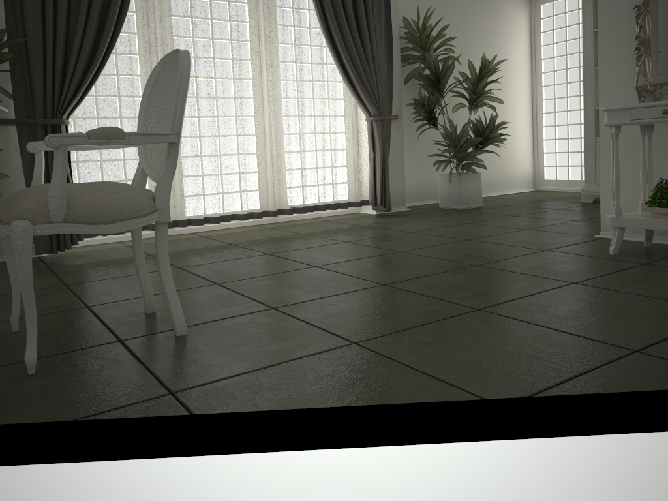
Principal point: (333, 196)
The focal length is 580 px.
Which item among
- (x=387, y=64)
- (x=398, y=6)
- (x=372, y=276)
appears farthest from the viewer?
(x=398, y=6)

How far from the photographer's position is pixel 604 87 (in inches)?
144

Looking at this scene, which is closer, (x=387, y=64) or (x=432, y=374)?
(x=432, y=374)

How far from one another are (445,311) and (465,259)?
1.03m

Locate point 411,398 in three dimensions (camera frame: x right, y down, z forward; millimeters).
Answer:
(198, 514, 1464)

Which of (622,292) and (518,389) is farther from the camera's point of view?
(622,292)

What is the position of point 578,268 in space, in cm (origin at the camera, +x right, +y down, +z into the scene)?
(121, 36, 285)

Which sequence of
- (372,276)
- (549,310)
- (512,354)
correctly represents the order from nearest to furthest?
(512,354) → (549,310) → (372,276)

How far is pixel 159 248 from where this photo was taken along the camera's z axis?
2.06m

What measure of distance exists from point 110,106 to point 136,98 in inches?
8.1

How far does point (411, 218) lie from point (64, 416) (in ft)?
13.1

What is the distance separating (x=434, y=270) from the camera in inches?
117

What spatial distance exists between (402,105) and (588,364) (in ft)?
14.7

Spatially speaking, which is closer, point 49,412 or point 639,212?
point 49,412

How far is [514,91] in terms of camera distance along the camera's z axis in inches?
286

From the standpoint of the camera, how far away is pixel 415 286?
2657mm

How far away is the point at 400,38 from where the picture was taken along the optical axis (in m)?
6.00

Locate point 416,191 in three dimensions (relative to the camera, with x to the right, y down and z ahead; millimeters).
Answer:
(922, -51, 6434)

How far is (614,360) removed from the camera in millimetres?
1647

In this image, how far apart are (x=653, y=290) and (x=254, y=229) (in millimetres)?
3319

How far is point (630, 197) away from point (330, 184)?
260cm

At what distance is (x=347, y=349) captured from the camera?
184 cm

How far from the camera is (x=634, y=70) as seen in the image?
348cm
